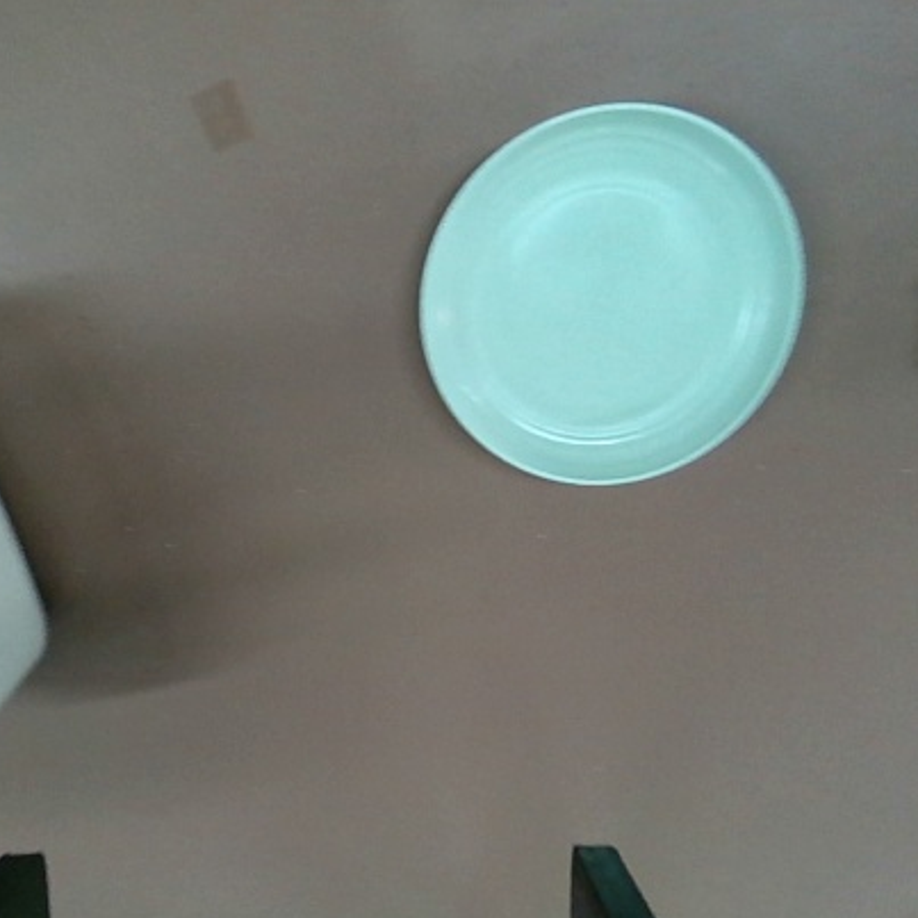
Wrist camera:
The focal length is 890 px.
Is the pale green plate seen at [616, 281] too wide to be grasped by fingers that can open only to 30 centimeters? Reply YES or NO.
NO

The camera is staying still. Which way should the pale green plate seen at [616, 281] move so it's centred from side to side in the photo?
Left

